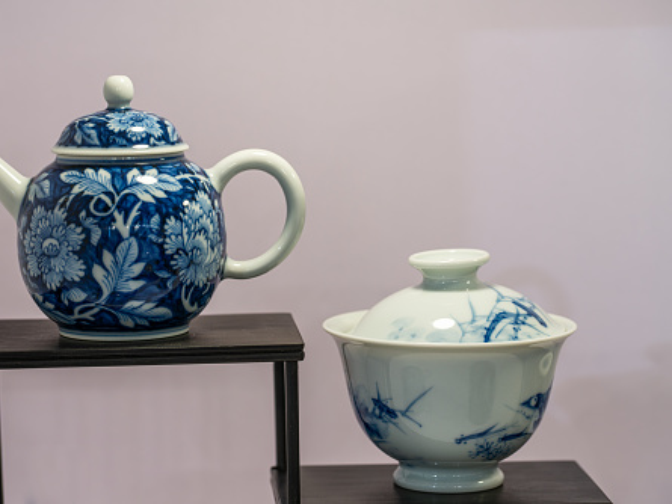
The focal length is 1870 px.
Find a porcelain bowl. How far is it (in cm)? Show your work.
Position in the image: (447, 402)
Endpoints: (351, 393), (544, 411)
Size in pixels = sqrt((544 - 351)^2 + (411 - 393)^2) = 194 px
Physical size: about 8.0 cm
Distance = focal length * physical size / size in pixels = 1870 * 8.0 / 194 = 77.1 cm
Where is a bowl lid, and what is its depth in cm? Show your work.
Position in the image: (456, 307)
Endpoints: (369, 310), (564, 322)
Size in pixels = sqrt((564 - 369)^2 + (322 - 310)^2) = 195 px
Physical size: about 8.2 cm
Distance = focal length * physical size / size in pixels = 1870 * 8.2 / 195 = 78.6 cm
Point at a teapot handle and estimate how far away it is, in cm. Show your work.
Position in the image: (289, 196)
Endpoints: (258, 150), (271, 269)
Size in pixels = sqrt((271 - 258)^2 + (269 - 150)^2) = 120 px
Physical size: about 5.1 cm
Distance = focal length * physical size / size in pixels = 1870 * 5.1 / 120 = 79.5 cm
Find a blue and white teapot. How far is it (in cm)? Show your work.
Position in the image: (130, 224)
Endpoints: (18, 224), (302, 224)
Size in pixels = 302 - 18 = 284 px
Physical size: about 11.6 cm
Distance = focal length * physical size / size in pixels = 1870 * 11.6 / 284 = 76.4 cm
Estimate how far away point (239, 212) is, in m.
0.96
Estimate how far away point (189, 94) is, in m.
0.95
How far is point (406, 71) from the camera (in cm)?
95.6
